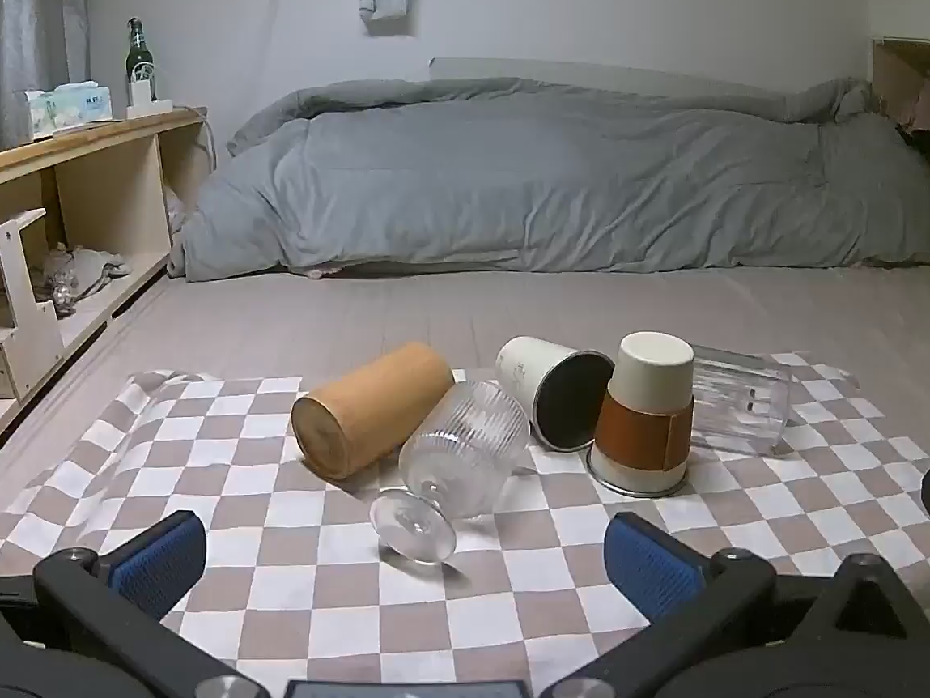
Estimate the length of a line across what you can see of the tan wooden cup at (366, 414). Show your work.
True span ≈ 13.6 cm
Edge pixels: (300, 446), (453, 375)
Apparent span = sqrt((453 - 300)^2 + (446 - 375)^2) = 169 px
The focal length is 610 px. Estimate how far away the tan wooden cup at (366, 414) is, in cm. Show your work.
Depth = focal length * true span / apparent span = 610 * 13.6 / 169 = 49.1 cm
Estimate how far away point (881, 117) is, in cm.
123.6
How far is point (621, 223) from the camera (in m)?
1.128
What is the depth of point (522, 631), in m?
0.323
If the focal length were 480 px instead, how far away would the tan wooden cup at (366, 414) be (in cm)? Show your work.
Depth = focal length * true span / apparent span = 480 * 13.6 / 169 = 38.6 cm
